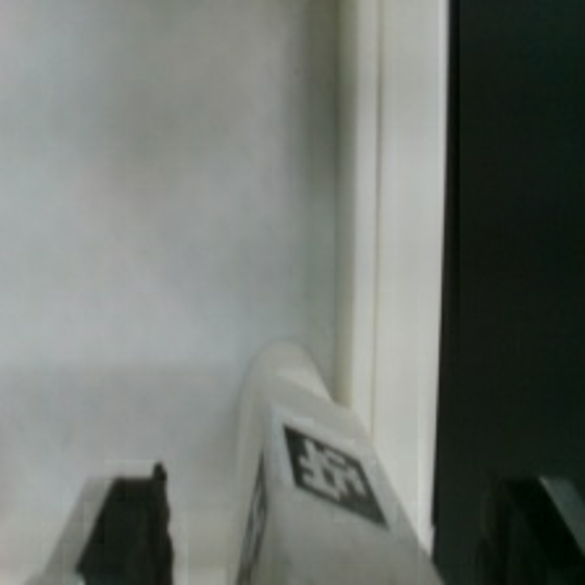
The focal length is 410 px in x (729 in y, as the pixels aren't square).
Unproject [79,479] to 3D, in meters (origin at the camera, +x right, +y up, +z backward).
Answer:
(-0.076, -0.038, -0.145)

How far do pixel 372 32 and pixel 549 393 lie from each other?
11.6 cm

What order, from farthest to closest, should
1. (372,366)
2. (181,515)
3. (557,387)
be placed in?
(557,387), (181,515), (372,366)

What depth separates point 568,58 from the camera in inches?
6.38

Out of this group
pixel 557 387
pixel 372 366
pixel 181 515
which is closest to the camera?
pixel 372 366

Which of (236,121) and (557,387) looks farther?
(557,387)

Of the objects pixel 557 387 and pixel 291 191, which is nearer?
pixel 291 191

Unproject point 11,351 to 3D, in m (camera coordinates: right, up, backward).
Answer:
(-0.096, -0.012, -0.140)

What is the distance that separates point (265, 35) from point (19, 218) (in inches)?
3.51

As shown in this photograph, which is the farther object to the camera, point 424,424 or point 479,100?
point 479,100

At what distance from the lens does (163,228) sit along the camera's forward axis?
0.472ft

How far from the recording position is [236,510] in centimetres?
15.3

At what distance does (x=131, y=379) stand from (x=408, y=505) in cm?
9.8

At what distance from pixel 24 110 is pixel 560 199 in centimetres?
19.7

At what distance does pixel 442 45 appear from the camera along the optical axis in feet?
0.408

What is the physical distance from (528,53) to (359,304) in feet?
0.307

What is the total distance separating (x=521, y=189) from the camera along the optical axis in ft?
0.533

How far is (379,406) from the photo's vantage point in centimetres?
13.1

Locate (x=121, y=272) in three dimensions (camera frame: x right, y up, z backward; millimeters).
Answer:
(-61, 3, -143)

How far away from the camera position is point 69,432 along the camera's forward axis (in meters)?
0.144

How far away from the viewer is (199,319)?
0.148m

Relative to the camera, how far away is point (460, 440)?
0.166 metres

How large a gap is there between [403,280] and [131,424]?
0.321 ft
